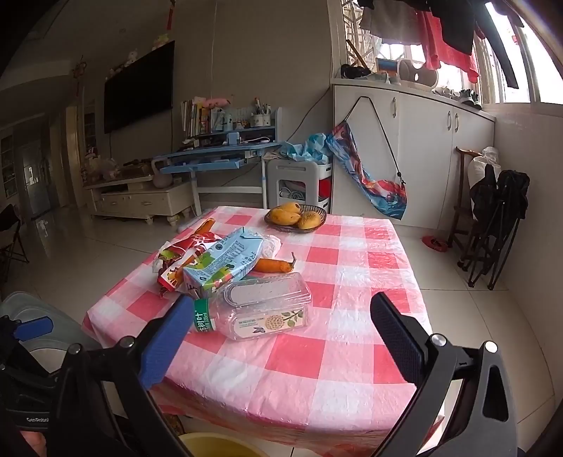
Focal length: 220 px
[request] Which is nearer to the camera, would you say: the spot at pixel column 328, row 172 or the crumpled milk carton at column 225, row 262?
[reply] the crumpled milk carton at column 225, row 262
[request] Is the red snack wrapper at column 177, row 263 at less than 5.8 inches from the camera? Answer yes or no.
[reply] no
[request] Tell me how far into the scene the spot at pixel column 257, row 223 sits, measured from the camera.
[reply] approximately 20.0 inches
[request] Is the red-and-white checked table at column 316, row 358 further back in the scene than the carrot at column 272, row 265? Answer yes or no.
[reply] no
